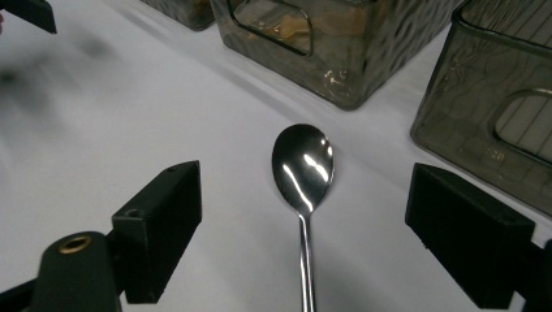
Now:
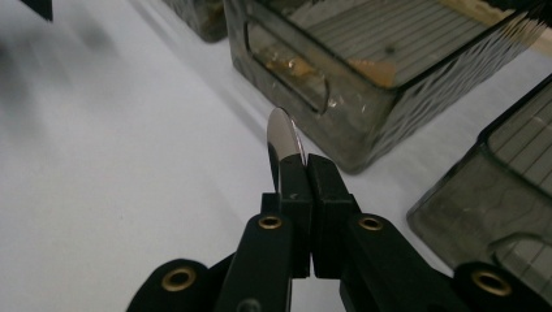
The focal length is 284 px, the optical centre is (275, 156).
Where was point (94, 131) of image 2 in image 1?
[107, 122]
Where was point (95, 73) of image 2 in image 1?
[100, 76]
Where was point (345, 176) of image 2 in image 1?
[345, 113]
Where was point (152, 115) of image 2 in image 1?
[158, 98]
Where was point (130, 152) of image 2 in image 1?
[143, 132]
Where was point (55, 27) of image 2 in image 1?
[57, 48]
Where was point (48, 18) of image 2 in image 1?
[53, 32]
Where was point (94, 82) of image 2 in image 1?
[100, 83]
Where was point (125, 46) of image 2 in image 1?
[123, 49]
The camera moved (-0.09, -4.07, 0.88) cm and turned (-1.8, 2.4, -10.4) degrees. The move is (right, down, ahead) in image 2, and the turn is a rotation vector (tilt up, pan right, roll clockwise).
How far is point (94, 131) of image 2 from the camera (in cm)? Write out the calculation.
In image 1: (107, 122)
Lens distortion: small
With the camera's turn undone = (107, 122) rotated by (1.8, -2.4, 10.4) degrees = (100, 80)
Disparity in y = 80 - 131 = -51 px
Pixels from centre = 80 - 156 = -76 px
Depth = (focal length · move down - pixels from centre · move ahead) / disparity = (284 · (-4.07) - (-76) · 0.88) / (-51) = (-1155.88 - (-66.88)) / (-51) = -1089 / (-51) = 21.4 cm
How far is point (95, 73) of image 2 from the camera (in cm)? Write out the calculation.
In image 1: (100, 76)
Lens distortion: small
With the camera's turn undone = (100, 76) rotated by (1.8, -2.4, 10.4) degrees = (100, 31)
Disparity in y = 31 - 73 = -42 px
Pixels from centre = 31 - 156 = -125 px
Depth = (focal length · move down - pixels from centre · move ahead) / disparity = (284 · (-4.07) - (-125) · 0.88) / (-42) = (-1155.88 - (-110)) / (-42) = -1045.88 / (-42) = 24.9 cm
